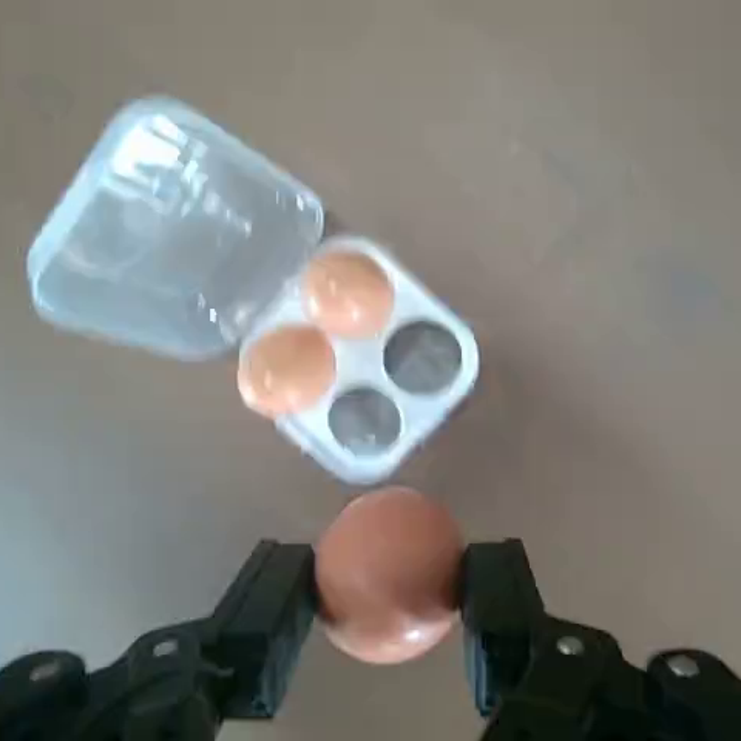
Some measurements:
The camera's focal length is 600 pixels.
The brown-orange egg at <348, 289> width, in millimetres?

43 mm

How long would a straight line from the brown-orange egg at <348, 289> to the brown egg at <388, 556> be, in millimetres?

172 mm

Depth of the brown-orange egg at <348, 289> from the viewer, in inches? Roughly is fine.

11 in

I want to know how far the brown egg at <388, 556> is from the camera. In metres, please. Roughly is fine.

0.13 m

